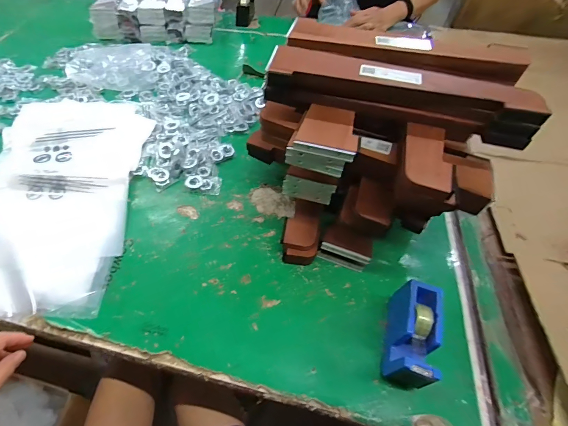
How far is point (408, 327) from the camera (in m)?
0.435
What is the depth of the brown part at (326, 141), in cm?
46.5
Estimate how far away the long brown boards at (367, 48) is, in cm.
50.1
